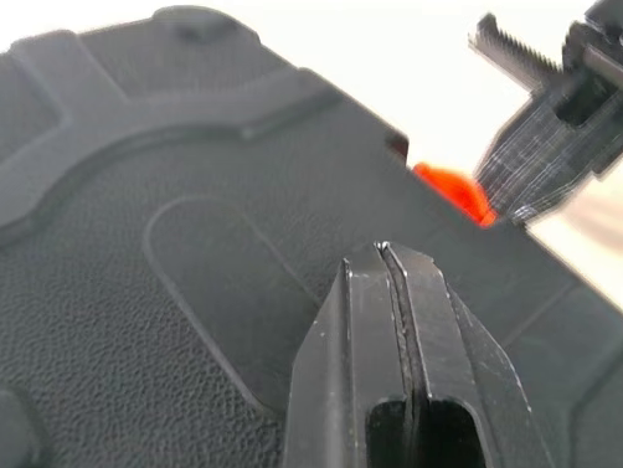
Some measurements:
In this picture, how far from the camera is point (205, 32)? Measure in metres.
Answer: Its depth is about 0.186 m.
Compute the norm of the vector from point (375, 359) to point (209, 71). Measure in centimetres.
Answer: It's about 14.0 cm.
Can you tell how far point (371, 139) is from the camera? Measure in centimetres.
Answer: The depth is 15.2 cm.
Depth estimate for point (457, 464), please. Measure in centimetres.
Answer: 5.6 cm, roughly.
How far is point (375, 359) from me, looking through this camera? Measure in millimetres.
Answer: 60 mm, roughly.
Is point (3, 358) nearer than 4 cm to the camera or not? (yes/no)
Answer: No.
